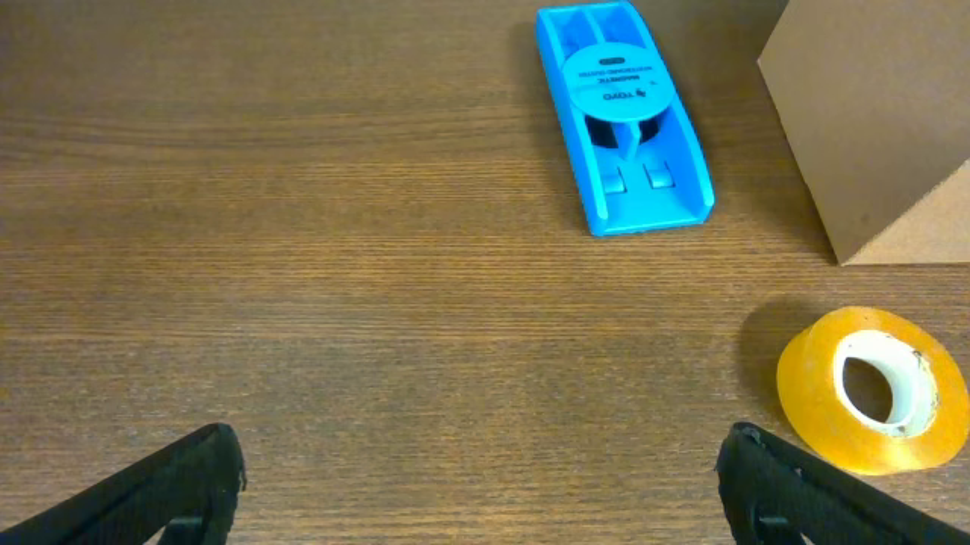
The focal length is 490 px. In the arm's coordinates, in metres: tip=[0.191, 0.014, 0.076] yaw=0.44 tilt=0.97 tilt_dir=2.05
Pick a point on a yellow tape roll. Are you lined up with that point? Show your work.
Yellow tape roll: pixel (914, 441)
Where the gripper would land if lowered straight down: (493, 493)
Error right in the image ≈ 0.138 m
Error up in the image ≈ 0.014 m
Image right, in the arm's axes = (cos(yaw), sin(yaw)) = (cos(0.44), sin(0.44)) = (0.905, 0.426)
Image up, in the arm's axes = (-sin(yaw), cos(yaw)) = (-0.426, 0.905)
Move = error right × image right + error up × image up = 0.138 × (0.905, 0.426) + 0.014 × (-0.426, 0.905) = (0.119, 0.071) m
Goal = tip + move = (0.191, 0.014) + (0.119, 0.071) = (0.310, 0.085) m
Length of the move = √(0.119² + 0.071²) = 0.139 m
Lined up (within 0.02 m)? 0.139 ≥ 0.02, so no
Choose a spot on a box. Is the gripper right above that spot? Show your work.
Box: pixel (864, 61)
Where the gripper would land if lowered straight down: (493, 493)
Error right in the image ≈ 0.149 m
Error up in the image ≈ 0.154 m
Image right, in the arm's axes = (cos(yaw), sin(yaw)) = (cos(0.44), sin(0.44)) = (0.905, 0.426)
Image up, in the arm's axes = (-sin(yaw), cos(yaw)) = (-0.426, 0.905)
Move = error right × image right + error up × image up = 0.149 × (0.905, 0.426) + 0.154 × (-0.426, 0.905) = (0.069, 0.203) m
Goal = tip + move = (0.191, 0.014) + (0.069, 0.203) = (0.260, 0.217) m
Length of the move = √(0.069² + 0.203²) = 0.214 m
Lined up (within 0.02 m)? 0.214 ≥ 0.02, so no
